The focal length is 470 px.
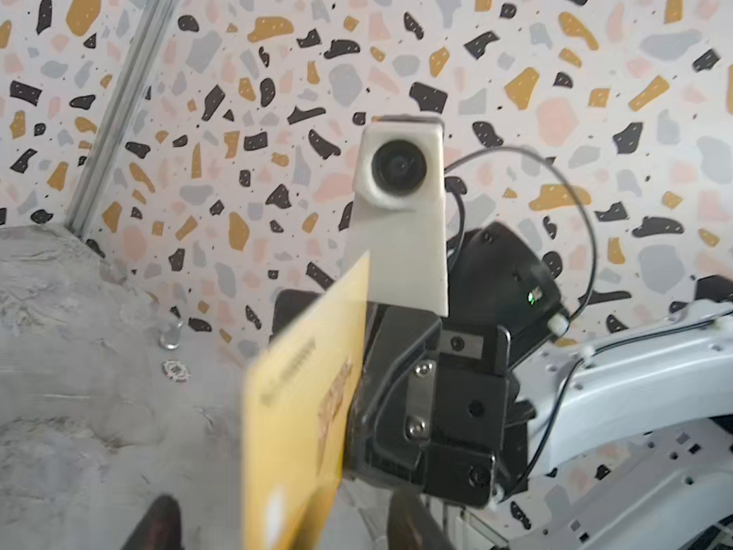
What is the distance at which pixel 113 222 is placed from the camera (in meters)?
0.800

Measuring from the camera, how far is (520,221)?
733 mm

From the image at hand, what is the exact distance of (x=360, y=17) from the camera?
70.3 centimetres

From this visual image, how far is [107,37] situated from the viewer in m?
0.655

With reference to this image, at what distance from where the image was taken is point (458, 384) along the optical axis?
0.214 metres

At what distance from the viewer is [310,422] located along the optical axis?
95 mm

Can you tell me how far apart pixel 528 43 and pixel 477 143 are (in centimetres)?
14.0

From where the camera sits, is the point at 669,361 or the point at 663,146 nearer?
the point at 669,361

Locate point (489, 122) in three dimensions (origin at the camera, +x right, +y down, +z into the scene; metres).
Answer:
(0.168, -0.206, 0.713)

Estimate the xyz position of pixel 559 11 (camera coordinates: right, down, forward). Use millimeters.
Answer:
(254, -336, 683)

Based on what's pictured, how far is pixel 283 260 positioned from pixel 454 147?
1.017 feet

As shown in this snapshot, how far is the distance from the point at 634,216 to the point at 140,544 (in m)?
0.753

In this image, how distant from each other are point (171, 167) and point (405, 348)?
0.718m

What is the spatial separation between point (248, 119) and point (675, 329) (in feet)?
1.995

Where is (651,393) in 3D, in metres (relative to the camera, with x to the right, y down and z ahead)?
(0.181, 0.071, 0.354)

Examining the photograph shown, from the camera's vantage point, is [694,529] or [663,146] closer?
[694,529]

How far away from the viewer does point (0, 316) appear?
1.634 ft

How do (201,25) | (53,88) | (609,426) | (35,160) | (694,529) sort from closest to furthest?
(609,426)
(694,529)
(53,88)
(35,160)
(201,25)

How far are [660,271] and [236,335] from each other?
2.058 ft

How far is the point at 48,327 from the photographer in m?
0.534

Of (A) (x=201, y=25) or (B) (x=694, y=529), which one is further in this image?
(A) (x=201, y=25)

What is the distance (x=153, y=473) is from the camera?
0.472 m

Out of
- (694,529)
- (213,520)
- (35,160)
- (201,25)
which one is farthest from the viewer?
(201,25)
